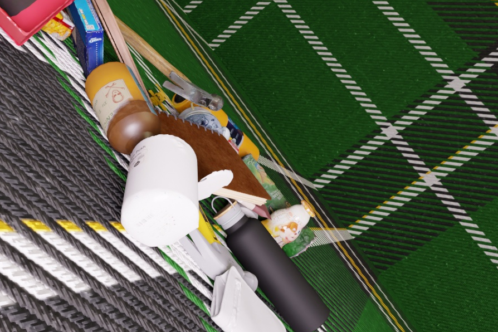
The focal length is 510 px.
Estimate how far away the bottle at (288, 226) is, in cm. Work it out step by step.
Edge pixels: (271, 235), (311, 204)
Physical size parallel to the image plane ≈ 9.2 cm
Apparent size = √((311 − 271)² + (235 − 204)²) = 51 px
Distance = focal length × physical size ÷ apparent size = 510 × 9.2 ÷ 51 = 92.0 cm
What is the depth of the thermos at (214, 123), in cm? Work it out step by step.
Edge pixels: (172, 97), (259, 154)
Physical size parallel to the image plane ≈ 22.2 cm
Apparent size = √((259 − 172)² + (154 − 97)²) = 104 px
Distance = focal length × physical size ÷ apparent size = 510 × 22.2 ÷ 104 = 108.9 cm
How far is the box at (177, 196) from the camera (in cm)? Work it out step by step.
Edge pixels: (191, 147), (132, 238)
Physical size parallel to the image plane ≈ 11.8 cm
Apparent size = √((191 − 132)² + (238 − 147)²) = 108 px
Distance = focal length × physical size ÷ apparent size = 510 × 11.8 ÷ 108 = 55.7 cm
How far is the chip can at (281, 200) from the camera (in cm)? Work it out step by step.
Edge pixels: (242, 158), (310, 244)
Physical size parallel to the image plane ≈ 22.4 cm
Apparent size = √((310 − 242)² + (244 − 158)²) = 110 px
Distance = focal length × physical size ÷ apparent size = 510 × 22.4 ÷ 110 = 103.9 cm
